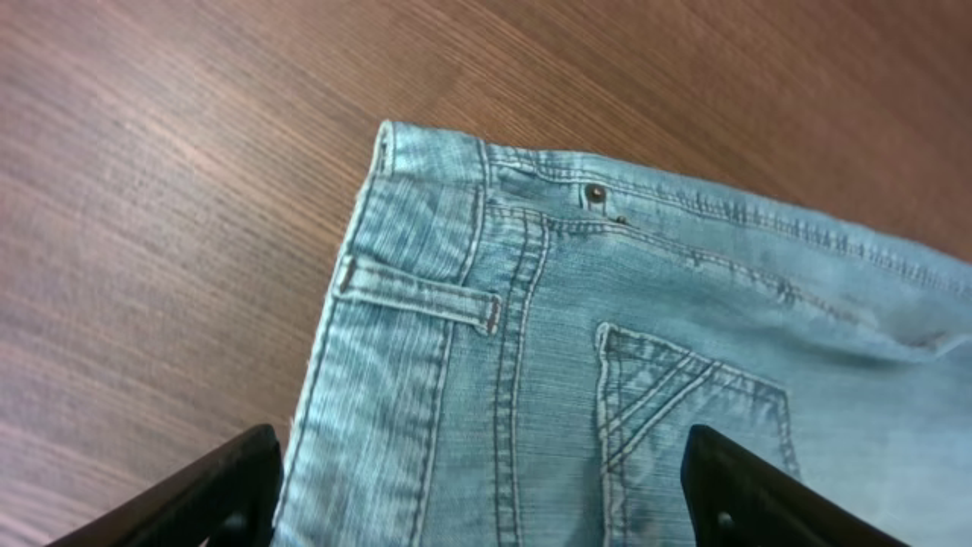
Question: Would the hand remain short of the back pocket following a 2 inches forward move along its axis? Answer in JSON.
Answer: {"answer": true}

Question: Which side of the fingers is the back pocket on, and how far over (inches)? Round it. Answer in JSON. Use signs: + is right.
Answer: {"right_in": 3}

